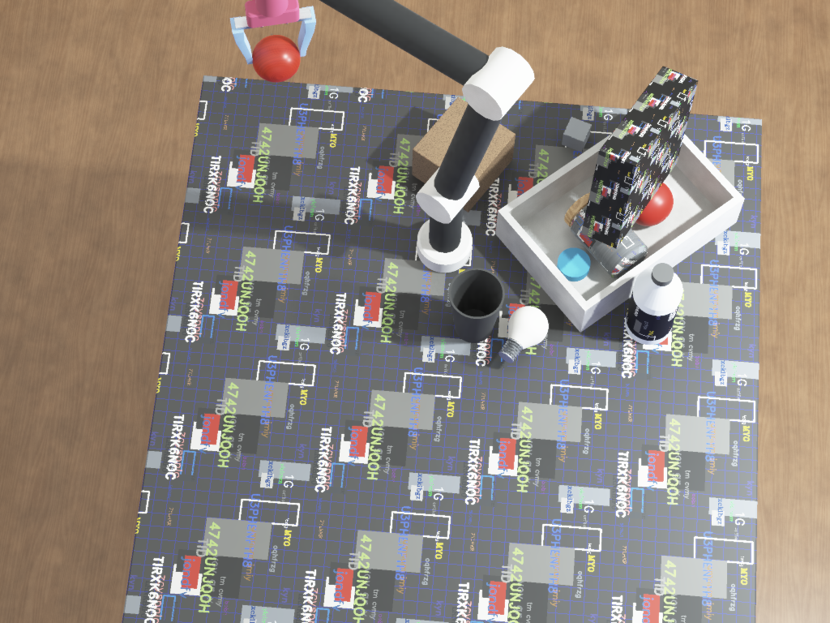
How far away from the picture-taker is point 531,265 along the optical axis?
288.7cm

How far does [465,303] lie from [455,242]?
90mm

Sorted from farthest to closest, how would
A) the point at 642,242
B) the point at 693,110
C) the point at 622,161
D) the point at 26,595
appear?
1. the point at 693,110
2. the point at 26,595
3. the point at 642,242
4. the point at 622,161

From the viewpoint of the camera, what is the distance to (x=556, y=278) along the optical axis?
2829 mm

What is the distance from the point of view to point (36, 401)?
3714mm

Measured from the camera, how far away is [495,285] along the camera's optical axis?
280.1 cm

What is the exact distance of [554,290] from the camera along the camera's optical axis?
9.406 feet

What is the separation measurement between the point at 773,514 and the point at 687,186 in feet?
2.970

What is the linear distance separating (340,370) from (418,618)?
0.383 meters

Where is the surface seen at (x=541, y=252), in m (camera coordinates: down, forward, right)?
(-0.084, 2.844, 0.181)

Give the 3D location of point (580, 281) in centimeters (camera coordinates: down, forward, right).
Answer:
(-4.3, 290.5, 24.3)

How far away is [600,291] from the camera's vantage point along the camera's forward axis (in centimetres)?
281.9

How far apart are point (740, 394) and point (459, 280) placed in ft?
1.432

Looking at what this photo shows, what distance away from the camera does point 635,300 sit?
9.112 ft

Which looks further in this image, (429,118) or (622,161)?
(429,118)

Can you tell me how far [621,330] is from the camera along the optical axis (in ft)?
9.438

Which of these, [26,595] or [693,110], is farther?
[693,110]

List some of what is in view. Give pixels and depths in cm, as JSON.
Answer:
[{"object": "box", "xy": [639, 156], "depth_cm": 269.1}, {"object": "cap", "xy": [574, 264], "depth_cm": 290.0}]
